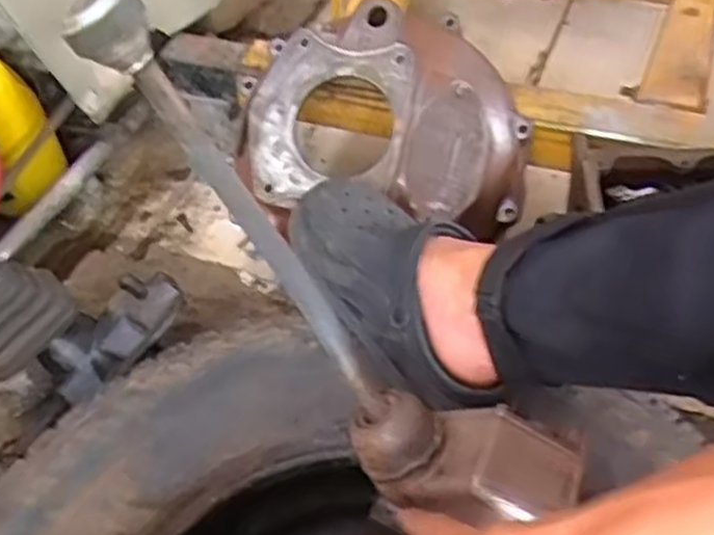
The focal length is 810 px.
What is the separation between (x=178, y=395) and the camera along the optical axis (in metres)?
0.687

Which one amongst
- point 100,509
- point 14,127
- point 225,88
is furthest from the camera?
point 225,88

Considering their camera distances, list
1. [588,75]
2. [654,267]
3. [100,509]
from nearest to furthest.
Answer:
1. [654,267]
2. [100,509]
3. [588,75]

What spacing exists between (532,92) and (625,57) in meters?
0.331

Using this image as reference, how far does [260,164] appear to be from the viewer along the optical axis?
2.792 ft

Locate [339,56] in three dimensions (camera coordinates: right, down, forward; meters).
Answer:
(-0.018, -0.217, 0.834)

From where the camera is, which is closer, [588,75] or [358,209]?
[358,209]

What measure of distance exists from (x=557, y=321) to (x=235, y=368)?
29.5 cm

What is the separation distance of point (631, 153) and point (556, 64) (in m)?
0.438

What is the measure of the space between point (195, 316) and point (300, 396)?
288mm

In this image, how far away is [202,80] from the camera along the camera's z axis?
3.562 feet

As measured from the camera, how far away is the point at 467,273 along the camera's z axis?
25.24 inches

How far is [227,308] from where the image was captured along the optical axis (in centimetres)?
98.2

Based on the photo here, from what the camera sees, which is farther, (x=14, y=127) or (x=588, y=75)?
(x=588, y=75)

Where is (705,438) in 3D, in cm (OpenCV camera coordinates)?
(28.8, 14.2, 68.1)

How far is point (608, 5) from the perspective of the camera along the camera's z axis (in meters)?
1.304

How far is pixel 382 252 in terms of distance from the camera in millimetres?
677

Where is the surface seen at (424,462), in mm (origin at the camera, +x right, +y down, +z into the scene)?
(45, 129, 541)

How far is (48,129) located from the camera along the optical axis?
41.13 inches

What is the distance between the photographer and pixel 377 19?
32.74 inches

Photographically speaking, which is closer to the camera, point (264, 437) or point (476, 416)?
point (476, 416)

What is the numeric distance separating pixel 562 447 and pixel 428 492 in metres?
0.097

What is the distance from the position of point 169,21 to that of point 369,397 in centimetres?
74.1
